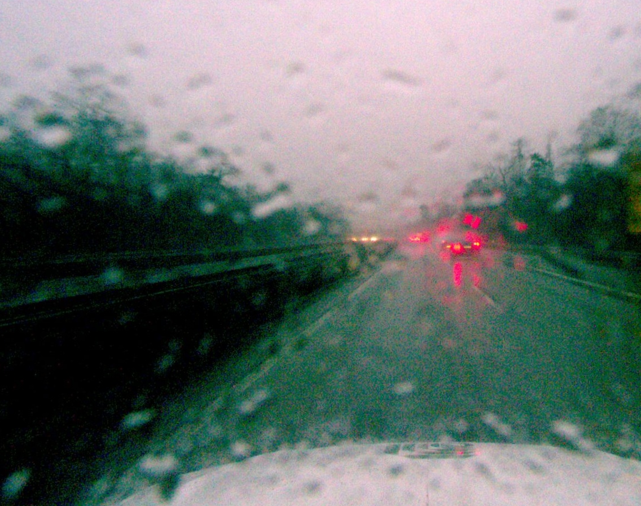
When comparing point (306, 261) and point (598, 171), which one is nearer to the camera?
point (306, 261)

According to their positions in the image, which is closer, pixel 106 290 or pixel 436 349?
pixel 436 349

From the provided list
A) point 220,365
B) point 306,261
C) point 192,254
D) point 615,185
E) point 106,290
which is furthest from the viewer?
point 615,185

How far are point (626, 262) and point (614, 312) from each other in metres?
2.45

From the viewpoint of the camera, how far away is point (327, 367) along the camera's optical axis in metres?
6.75

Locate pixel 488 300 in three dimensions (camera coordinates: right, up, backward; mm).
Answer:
(4003, -1119, -12626)

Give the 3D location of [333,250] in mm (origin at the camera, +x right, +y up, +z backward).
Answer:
(670, 121, -25938)

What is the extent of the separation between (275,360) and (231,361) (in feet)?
1.85

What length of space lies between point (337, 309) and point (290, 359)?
4345 mm

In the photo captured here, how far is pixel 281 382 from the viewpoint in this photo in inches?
235

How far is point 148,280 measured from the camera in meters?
9.03

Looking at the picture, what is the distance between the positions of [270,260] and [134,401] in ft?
32.7

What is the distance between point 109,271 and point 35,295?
1166 mm

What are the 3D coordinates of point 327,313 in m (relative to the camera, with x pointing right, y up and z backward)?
(0.18, -1.19, -11.22)

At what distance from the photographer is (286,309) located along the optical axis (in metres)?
11.8

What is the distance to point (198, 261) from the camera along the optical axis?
1045 centimetres

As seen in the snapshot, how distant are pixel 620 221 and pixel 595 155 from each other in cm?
344

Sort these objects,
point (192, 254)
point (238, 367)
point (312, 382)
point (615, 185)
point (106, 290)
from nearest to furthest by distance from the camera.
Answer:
1. point (312, 382)
2. point (238, 367)
3. point (106, 290)
4. point (192, 254)
5. point (615, 185)

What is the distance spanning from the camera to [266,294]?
11.3 metres

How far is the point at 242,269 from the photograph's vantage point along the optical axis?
13059 millimetres

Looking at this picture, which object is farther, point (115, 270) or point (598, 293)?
point (598, 293)

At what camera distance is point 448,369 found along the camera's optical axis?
646 cm

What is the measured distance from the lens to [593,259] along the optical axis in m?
25.2
